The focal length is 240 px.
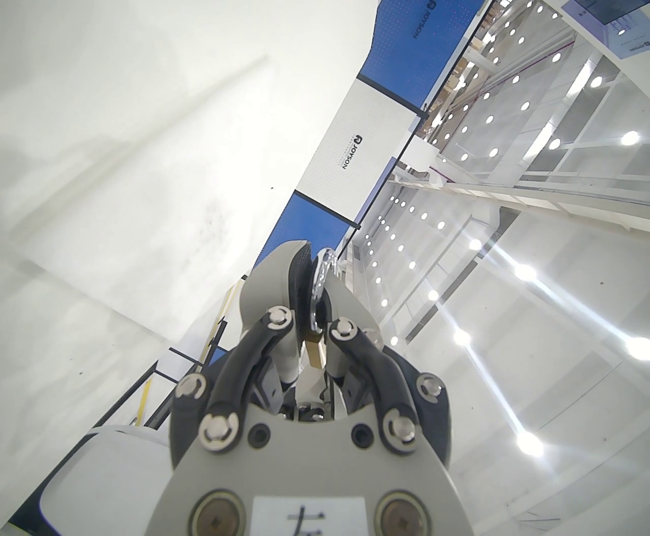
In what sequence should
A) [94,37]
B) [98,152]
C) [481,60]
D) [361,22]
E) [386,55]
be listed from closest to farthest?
[94,37], [98,152], [361,22], [386,55], [481,60]

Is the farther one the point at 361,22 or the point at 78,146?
the point at 361,22

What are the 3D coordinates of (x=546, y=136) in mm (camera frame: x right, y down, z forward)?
(7456, -4333, 7275)

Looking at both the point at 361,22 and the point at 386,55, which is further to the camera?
the point at 386,55

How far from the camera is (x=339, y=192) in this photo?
310.0cm

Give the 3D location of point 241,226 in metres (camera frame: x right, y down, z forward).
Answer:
(-0.110, -0.062, 0.351)

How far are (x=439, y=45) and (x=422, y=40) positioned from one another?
0.616 ft

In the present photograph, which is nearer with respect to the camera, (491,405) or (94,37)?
(94,37)

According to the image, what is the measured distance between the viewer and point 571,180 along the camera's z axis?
6.49 metres

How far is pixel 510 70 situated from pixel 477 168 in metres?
3.86

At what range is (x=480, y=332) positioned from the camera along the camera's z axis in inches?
332.02

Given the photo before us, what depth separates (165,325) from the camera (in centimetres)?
29.3

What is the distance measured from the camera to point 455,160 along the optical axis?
11172 millimetres

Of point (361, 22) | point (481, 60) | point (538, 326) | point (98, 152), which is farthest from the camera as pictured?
point (481, 60)

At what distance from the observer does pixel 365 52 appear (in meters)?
0.46

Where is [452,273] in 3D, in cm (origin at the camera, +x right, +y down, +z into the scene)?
(555.9, 15.8, 984.4)

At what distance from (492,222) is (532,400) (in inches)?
248.85

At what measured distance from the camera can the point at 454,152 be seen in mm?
11347

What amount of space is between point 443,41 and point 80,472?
147.16 inches

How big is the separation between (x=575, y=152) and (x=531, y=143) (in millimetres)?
1467

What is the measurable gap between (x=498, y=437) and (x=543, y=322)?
12.204ft

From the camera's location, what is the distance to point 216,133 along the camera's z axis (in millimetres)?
177

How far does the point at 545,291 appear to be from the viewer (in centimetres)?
706.1
